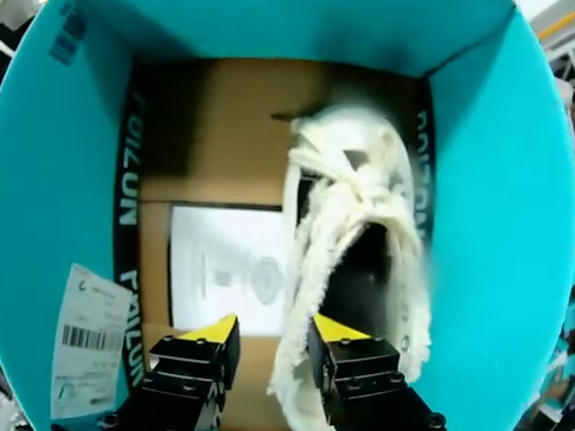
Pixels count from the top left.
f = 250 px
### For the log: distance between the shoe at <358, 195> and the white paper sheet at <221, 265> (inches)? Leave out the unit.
5.1

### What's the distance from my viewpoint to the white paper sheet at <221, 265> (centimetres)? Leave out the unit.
20.1

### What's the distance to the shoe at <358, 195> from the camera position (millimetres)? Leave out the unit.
126

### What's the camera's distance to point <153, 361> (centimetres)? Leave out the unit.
7.1

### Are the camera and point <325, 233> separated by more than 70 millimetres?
yes

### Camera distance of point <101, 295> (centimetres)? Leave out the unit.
13.7

